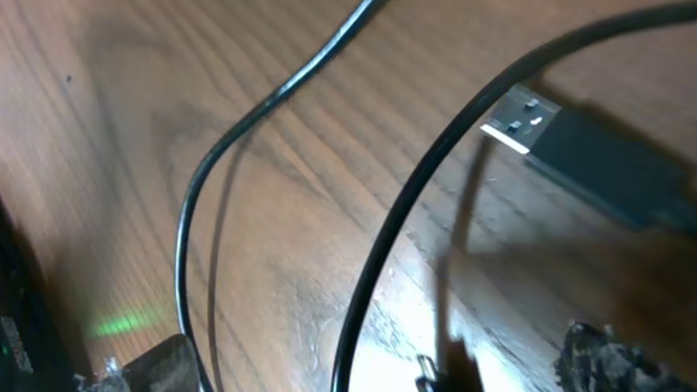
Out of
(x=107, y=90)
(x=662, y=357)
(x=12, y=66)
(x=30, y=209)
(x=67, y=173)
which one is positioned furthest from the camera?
(x=12, y=66)

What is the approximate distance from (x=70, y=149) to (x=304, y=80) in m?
0.197

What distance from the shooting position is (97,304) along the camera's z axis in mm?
259

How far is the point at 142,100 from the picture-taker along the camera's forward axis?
225 millimetres

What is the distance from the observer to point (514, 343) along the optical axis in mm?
109

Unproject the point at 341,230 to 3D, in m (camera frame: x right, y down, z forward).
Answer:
(-0.002, 0.011, 0.145)

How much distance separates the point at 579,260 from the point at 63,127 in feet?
0.976

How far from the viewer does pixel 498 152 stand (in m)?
0.112

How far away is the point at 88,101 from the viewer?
263 millimetres

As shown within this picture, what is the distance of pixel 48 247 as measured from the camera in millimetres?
303

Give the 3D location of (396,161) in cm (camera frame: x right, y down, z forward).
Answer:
(1.4, -1.0, 13.2)

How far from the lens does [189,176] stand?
7.84 inches

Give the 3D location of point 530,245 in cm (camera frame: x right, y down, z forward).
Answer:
(4.3, 1.2, 10.7)

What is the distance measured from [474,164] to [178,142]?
0.456ft

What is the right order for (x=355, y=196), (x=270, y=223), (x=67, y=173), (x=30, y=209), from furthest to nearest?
(x=30, y=209), (x=67, y=173), (x=270, y=223), (x=355, y=196)

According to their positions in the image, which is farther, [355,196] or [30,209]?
[30,209]

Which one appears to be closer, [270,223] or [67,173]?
[270,223]

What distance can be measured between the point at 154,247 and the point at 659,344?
7.94 inches

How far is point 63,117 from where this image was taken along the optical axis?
28.7 cm

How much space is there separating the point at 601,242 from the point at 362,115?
0.074 metres

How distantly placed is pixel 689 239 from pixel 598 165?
0.023 m

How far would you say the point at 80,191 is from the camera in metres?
0.271

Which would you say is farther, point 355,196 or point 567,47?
point 355,196
